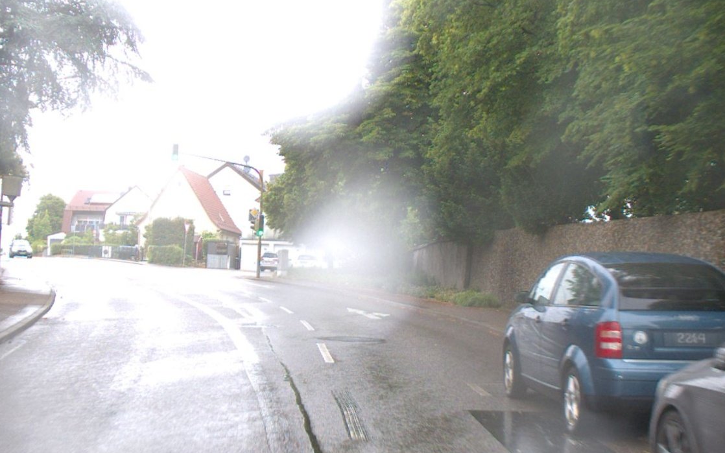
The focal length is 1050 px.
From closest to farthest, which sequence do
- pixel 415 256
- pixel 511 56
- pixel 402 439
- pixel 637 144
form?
1. pixel 402 439
2. pixel 637 144
3. pixel 511 56
4. pixel 415 256

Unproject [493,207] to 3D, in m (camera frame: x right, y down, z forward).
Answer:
(4.17, -0.57, 33.53)

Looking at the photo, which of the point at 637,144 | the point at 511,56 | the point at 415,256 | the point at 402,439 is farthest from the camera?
the point at 415,256

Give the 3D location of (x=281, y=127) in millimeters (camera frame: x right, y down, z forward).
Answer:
(-3398, -3926, 43913)

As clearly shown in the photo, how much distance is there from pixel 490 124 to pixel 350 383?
711 inches

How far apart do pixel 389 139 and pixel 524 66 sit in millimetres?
12942

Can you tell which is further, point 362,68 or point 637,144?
point 362,68

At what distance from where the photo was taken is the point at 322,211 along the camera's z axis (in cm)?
5650

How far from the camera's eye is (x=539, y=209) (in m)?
26.3

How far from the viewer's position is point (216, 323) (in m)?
21.3

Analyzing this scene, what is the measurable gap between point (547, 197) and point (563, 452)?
18.5m

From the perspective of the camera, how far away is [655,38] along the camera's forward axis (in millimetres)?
13131

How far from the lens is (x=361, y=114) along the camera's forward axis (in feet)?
131

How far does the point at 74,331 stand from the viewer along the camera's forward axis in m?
18.6

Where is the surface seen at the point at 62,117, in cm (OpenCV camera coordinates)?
(-817, -283, 2827)

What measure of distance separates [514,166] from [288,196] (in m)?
34.5

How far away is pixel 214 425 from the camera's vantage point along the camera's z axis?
9222mm

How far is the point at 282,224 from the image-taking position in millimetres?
63117

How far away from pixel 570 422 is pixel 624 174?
1063cm

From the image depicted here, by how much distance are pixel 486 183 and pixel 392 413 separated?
2460 centimetres

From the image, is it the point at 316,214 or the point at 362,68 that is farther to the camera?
the point at 316,214

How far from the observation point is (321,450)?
26.5ft

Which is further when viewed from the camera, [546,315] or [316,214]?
[316,214]
